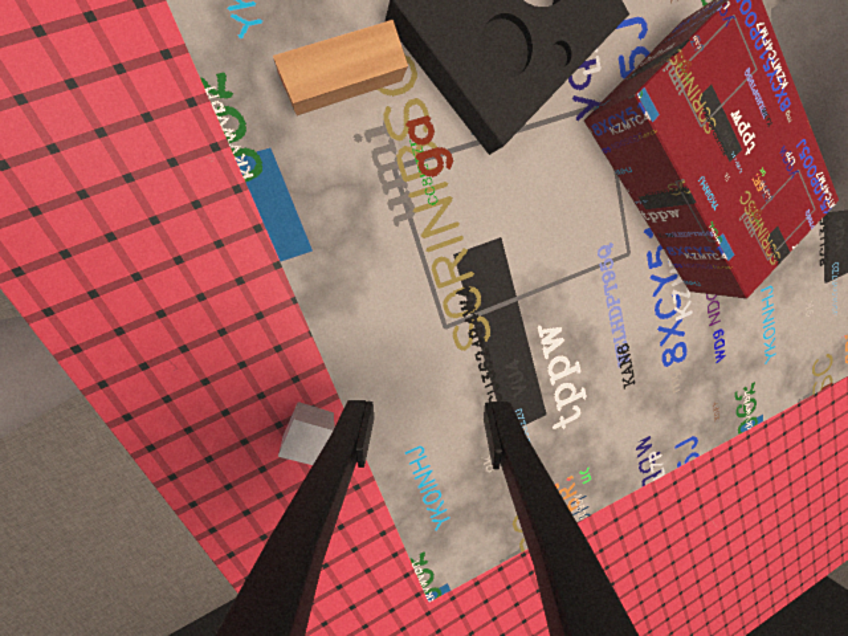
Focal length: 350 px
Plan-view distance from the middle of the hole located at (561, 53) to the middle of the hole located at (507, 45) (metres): 0.03 metres
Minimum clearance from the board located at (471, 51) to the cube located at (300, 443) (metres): 0.18 metres
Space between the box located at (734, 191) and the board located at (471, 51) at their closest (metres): 0.03 metres
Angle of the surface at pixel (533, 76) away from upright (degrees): 89 degrees
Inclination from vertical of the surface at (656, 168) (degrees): 0 degrees
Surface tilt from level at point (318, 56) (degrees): 0 degrees
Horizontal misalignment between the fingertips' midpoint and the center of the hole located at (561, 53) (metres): 0.19 metres
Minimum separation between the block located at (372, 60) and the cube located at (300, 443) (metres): 0.15 metres
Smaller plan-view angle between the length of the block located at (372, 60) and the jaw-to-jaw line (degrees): 22 degrees
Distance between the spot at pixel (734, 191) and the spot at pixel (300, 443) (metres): 0.28 metres
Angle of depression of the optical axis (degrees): 72 degrees
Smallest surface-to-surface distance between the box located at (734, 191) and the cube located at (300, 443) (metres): 0.23 metres
